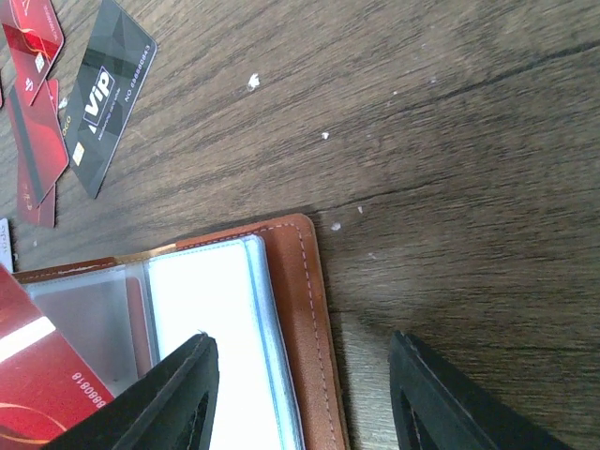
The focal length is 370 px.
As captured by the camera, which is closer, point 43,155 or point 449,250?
point 449,250

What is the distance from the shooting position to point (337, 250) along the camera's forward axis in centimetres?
10.8

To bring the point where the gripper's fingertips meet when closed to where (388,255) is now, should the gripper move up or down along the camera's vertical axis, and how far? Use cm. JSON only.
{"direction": "up", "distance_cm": 2.6}

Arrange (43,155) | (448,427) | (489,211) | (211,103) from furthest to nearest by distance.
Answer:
(43,155) > (211,103) > (489,211) > (448,427)

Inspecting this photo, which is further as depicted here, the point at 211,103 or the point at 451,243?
the point at 211,103

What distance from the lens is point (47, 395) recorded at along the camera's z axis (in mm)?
121

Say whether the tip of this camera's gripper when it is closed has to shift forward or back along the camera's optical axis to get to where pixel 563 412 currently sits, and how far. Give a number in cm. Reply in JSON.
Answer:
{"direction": "back", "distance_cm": 1.7}

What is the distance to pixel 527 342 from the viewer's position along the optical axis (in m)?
0.082

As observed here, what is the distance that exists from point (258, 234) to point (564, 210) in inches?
3.14

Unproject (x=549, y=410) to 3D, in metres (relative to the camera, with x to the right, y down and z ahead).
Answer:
(0.055, 0.041, 0.080)

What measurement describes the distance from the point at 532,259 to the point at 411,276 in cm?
2.8

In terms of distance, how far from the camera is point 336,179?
10.8 cm

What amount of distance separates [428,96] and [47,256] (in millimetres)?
230

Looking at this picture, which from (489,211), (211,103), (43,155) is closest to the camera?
(489,211)

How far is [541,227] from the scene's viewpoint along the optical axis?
79mm

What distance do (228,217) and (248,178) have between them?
0.017 m

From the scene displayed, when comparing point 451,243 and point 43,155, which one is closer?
point 451,243

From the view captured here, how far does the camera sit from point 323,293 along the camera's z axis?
10.9 centimetres

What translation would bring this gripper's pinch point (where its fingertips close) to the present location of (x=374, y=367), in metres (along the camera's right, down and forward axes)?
(0.020, 0.006, 0.007)

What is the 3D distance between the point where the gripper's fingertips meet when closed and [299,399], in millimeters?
23

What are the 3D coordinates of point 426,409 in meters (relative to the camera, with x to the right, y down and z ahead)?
(0.026, 0.037, 0.074)

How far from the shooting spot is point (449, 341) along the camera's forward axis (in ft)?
0.299

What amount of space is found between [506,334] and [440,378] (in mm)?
26

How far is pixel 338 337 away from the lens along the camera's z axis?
0.109 m

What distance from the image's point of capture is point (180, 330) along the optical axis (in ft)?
0.441

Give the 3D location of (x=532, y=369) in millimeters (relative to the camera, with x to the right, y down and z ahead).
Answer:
(53, 32, 81)

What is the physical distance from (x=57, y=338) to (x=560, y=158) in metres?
0.153
